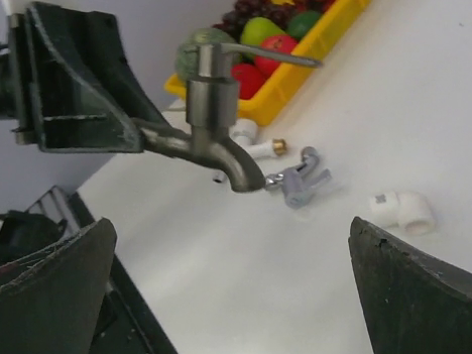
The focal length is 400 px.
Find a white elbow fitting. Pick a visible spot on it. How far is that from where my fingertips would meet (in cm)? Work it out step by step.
Where the fingertips would meet: pixel (232, 230), depth: about 14.9 cm
White elbow fitting: pixel (404, 209), depth: about 39.5 cm
Ahead = object depth - fingertip depth = 39.5 - 14.9 = 24.6 cm
Right of the fingertips: about 16.7 cm
Down from the fingertips: about 1.3 cm
Straight-line distance = sqrt(ahead^2 + right^2 + down^2) = sqrt(24.6^2 + 16.7^2 + 1.3^2) = 29.8 cm
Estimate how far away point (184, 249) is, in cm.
54.1
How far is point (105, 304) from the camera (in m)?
0.539
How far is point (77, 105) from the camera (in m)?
0.265
